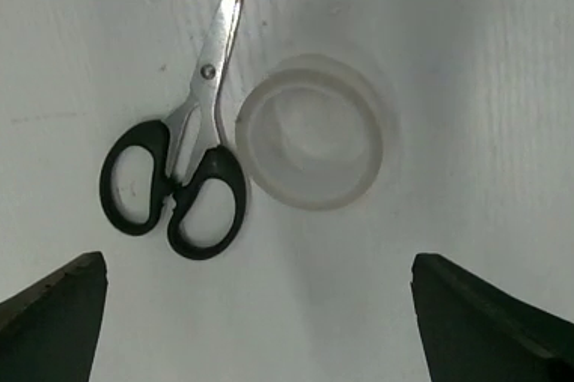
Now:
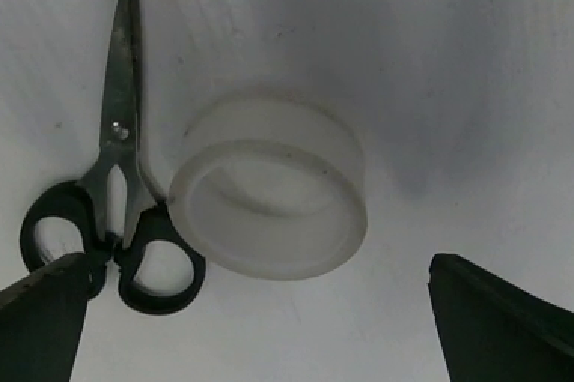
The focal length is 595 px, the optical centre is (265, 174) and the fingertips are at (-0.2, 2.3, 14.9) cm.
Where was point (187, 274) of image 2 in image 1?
[229, 218]
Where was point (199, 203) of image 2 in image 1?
[259, 128]
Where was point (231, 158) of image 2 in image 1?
[291, 87]
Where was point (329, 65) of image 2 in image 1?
[368, 38]
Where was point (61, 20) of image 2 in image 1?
out of view
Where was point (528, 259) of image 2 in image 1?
[508, 239]
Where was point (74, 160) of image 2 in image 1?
[166, 99]
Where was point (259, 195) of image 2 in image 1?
[304, 132]
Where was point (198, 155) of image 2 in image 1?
[265, 82]
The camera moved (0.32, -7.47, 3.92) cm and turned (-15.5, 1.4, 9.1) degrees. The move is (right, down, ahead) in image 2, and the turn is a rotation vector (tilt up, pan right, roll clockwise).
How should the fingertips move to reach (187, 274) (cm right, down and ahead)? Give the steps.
In image 1: (229, 218)
Lens distortion: small
With the camera's turn undone = (229, 218) rotated by (15.5, -1.4, -9.1) degrees = (208, 63)
Disparity in y = 63 - 274 = -211 px
Pixels from centre = 63 - 174 = -111 px
Depth = (focal length * move down - pixels from centre * move ahead) / disparity = (595 * (-7.47) - (-111) * 3.92) / (-211) = (-4444.65 - (-435.12)) / (-211) = -4009.53 / (-211) = 19.0 cm
Right of the camera = (x - centre x) * depth / focal length = (187 - 265) * 19.0 / 595 = -2.5 cm
Down from the camera = (y - centre y) * depth / focal length = (274 - 174) * 19.0 / 595 = 3.2 cm
Offset = (right, down, depth) - fingertips = (-2.5, 3.2, 19.0) - (-0.2, 2.3, 14.9) = (-2.3, 0.9, 4.1) cm
Between the fingers? no
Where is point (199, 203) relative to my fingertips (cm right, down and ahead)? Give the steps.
In image 1: (259, 128)
Lens distortion: small
With the camera's turn undone = (259, 128) rotated by (15.5, -1.4, -9.1) degrees = (223, -38)
Disparity in y = -38 - 203 = -241 px
Pixels from centre = -38 - 174 = -212 px
Depth = (focal length * move down - pixels from centre * move ahead) / disparity = (595 * (-7.47) - (-212) * 3.92) / (-241) = (-4444.65 - (-831.04)) / (-241) = -3613.61 / (-241) = 15.0 cm
Right of the camera = (x - centre x) * depth / focal length = (199 - 265) * 15.0 / 595 = -1.7 cm
Down from the camera = (y - centre y) * depth / focal length = (203 - 174) * 15.0 / 595 = 0.7 cm
Offset = (right, down, depth) - fingertips = (-1.7, 0.7, 15.0) - (-0.2, 2.3, 14.9) = (-1.5, -1.6, 0.1) cm
Between the fingers? maybe
